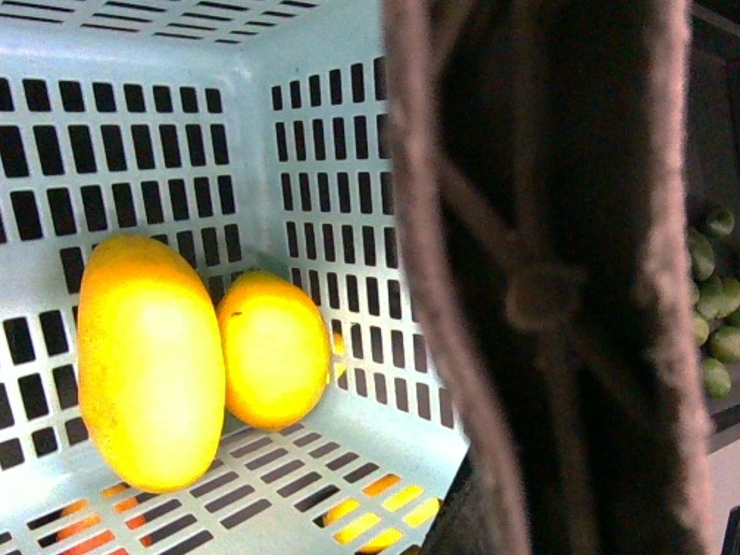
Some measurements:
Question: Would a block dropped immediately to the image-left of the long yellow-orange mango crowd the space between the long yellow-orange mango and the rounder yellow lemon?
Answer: no

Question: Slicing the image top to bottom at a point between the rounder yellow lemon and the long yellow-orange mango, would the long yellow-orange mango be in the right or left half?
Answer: left

